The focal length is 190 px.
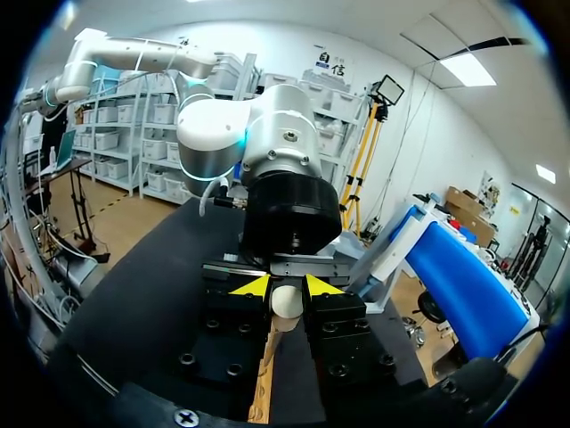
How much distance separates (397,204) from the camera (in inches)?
96.56

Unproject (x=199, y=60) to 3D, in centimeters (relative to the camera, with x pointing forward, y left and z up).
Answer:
(35.9, 25.3, 41.7)

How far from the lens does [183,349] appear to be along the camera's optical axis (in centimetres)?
19.9

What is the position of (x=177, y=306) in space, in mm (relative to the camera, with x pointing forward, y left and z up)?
(270, 207, -182)

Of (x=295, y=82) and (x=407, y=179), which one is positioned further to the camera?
(x=407, y=179)

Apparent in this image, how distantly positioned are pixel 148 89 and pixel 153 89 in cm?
10.5

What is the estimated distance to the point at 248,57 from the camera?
4.365ft

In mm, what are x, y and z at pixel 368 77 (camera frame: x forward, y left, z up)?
(1809, -1011, 1674)

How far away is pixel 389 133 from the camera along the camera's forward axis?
2073 millimetres

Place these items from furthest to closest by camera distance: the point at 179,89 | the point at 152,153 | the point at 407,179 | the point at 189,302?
the point at 407,179 → the point at 152,153 → the point at 179,89 → the point at 189,302

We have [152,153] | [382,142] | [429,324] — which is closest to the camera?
[429,324]

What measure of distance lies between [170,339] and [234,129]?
340mm

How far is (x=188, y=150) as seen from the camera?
0.220 meters

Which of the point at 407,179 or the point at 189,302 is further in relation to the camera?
the point at 407,179

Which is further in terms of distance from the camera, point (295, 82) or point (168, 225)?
point (295, 82)

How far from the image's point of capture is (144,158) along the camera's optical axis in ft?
5.583

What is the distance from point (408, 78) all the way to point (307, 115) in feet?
9.216

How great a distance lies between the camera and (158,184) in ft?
6.152

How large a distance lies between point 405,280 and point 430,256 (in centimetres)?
208.0

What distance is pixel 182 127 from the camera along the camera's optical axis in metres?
0.200

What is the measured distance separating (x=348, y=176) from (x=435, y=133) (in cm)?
189.5

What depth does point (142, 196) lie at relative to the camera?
1.934 meters

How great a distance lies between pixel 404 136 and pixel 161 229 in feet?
9.045
